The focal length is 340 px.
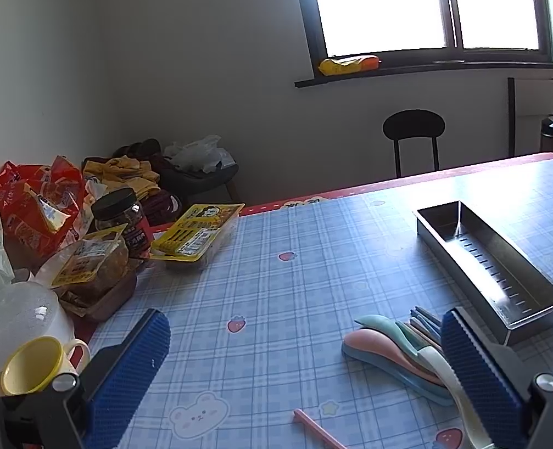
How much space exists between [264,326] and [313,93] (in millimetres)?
1125

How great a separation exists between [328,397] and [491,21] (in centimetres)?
184.8

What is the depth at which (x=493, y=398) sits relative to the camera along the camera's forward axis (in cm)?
6.4

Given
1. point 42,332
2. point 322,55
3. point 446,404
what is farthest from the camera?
point 322,55

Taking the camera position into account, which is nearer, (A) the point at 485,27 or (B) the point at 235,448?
(B) the point at 235,448

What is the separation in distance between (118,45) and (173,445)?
1.469m

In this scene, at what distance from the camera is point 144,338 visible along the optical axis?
95mm

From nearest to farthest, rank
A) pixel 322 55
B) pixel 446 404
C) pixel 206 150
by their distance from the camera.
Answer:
pixel 446 404
pixel 206 150
pixel 322 55

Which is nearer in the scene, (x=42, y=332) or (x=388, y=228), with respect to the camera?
(x=42, y=332)

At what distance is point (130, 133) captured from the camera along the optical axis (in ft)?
4.467

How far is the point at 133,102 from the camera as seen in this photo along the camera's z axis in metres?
1.306

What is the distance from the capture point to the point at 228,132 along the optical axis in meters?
1.372

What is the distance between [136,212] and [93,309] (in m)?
0.212

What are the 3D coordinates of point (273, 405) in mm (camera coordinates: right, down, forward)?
(-6, 182, 307)

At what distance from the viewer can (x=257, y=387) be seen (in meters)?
0.331

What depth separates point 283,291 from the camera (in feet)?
1.548

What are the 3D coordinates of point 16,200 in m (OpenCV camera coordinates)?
(-0.575, -0.049, 0.581)

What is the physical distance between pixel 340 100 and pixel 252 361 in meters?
1.201

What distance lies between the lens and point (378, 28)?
129.0cm

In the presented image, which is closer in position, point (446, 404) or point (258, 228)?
point (446, 404)

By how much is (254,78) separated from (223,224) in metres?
0.900

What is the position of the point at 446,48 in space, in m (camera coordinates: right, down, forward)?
(0.790, -0.843, 1.301)

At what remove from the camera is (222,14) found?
1.170 meters
